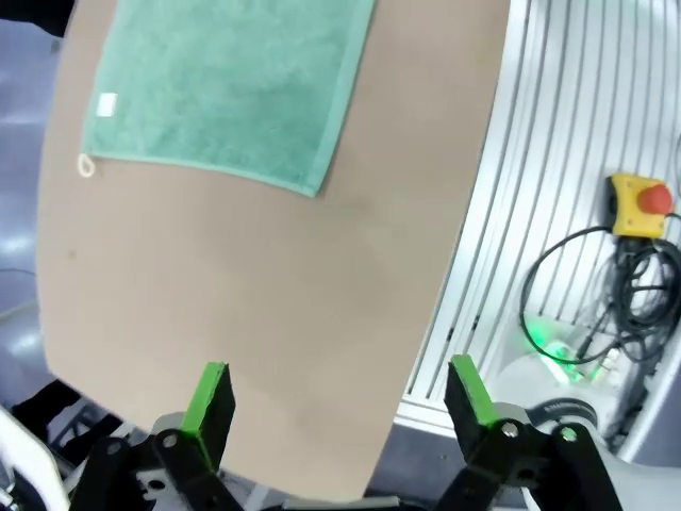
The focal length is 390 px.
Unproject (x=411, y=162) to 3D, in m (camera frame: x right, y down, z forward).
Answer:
(0.071, -0.097, 0.363)

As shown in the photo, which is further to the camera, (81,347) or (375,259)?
(81,347)

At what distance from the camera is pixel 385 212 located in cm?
38.0

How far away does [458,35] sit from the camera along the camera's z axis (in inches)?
12.76

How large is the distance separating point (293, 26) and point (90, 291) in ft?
1.477

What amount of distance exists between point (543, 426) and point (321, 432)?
272 millimetres

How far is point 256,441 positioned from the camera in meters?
0.481

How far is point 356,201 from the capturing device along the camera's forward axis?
0.383m

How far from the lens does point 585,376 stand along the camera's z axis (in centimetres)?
43.7

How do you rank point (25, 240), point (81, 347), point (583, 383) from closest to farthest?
point (583, 383)
point (81, 347)
point (25, 240)

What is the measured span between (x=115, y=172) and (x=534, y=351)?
0.632m

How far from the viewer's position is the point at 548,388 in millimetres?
427

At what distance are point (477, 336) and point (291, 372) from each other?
0.273 meters

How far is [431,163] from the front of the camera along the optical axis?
360mm

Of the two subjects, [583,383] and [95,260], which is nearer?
[583,383]

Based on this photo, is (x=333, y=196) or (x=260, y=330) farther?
(x=260, y=330)

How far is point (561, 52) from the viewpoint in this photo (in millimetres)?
413

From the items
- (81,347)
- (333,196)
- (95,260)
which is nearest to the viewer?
(333,196)

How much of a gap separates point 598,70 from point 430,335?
463 millimetres

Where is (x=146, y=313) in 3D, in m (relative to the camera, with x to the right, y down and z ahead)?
(-0.258, 0.068, 0.470)

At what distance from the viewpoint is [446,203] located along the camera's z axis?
0.365 meters

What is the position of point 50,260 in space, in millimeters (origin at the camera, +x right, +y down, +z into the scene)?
(-460, -3, 495)

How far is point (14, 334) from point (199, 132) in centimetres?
261.1
